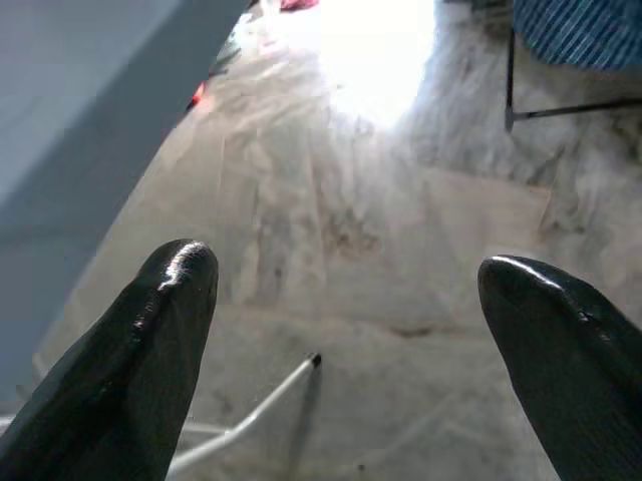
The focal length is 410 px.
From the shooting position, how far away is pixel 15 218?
140 millimetres

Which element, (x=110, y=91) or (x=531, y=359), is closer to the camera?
(x=531, y=359)

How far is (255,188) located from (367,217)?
0.367m

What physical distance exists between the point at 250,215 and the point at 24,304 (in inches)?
39.00

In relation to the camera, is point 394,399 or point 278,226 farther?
point 278,226

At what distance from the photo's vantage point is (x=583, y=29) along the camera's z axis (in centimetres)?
62.1

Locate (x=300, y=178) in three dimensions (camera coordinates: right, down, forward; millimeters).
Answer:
(-65, -179, 1175)

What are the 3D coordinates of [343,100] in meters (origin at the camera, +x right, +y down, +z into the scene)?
(0.072, -0.481, 1.381)

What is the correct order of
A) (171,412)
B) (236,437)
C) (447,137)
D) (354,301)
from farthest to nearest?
1. (447,137)
2. (354,301)
3. (236,437)
4. (171,412)

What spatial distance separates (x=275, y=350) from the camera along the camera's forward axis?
2.810 ft

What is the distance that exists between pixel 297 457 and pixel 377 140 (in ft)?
2.856

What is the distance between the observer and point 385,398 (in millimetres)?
769

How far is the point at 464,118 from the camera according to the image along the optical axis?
3.874ft

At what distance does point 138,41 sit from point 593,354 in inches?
8.90

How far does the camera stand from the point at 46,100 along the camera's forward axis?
0.168 m

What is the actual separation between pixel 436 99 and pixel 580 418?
4.363ft

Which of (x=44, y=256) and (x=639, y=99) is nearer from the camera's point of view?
(x=44, y=256)

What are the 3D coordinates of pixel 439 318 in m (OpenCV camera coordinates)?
(0.242, 0.161, 0.830)

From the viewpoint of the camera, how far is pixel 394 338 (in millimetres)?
827

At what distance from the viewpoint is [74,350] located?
6.0 centimetres

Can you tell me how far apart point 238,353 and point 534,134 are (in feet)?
3.091

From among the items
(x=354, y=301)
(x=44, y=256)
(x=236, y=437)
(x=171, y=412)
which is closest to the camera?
(x=171, y=412)

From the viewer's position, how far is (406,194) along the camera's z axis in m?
1.043
